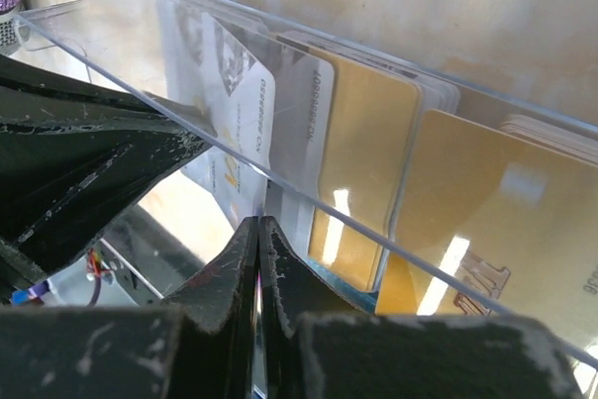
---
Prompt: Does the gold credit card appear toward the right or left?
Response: right

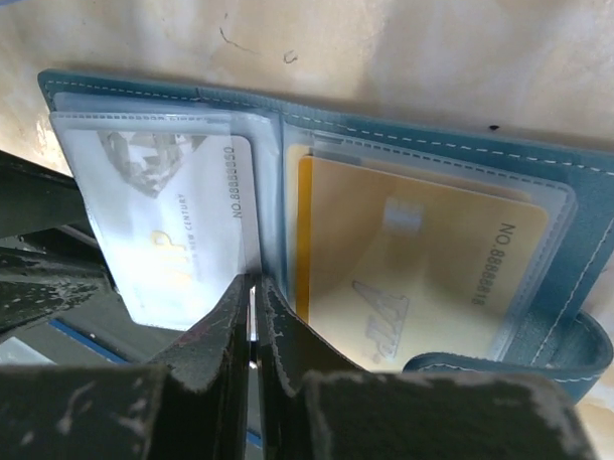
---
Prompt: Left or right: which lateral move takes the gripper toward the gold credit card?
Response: right

